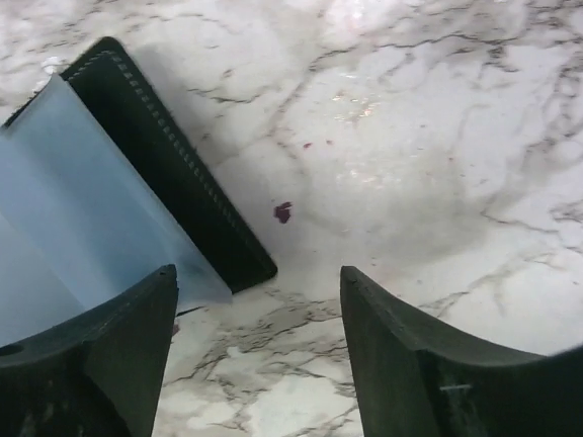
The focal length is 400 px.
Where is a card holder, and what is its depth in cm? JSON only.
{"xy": [105, 78], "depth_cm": 14.1}
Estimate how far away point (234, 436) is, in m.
0.217
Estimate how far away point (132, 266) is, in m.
0.162
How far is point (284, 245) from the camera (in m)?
0.177
